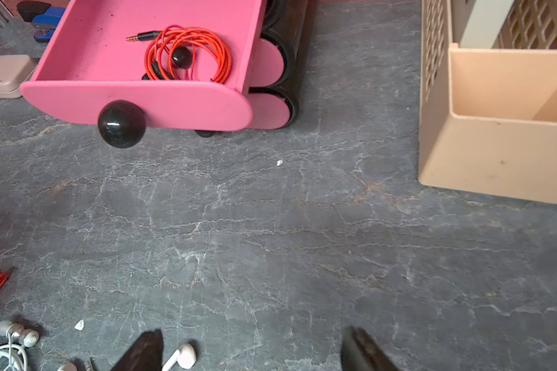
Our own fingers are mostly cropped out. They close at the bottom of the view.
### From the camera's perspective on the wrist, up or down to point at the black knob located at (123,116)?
up

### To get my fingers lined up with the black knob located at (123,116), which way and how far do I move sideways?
left: 3.2 inches

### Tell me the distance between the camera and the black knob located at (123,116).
about 7.8 inches

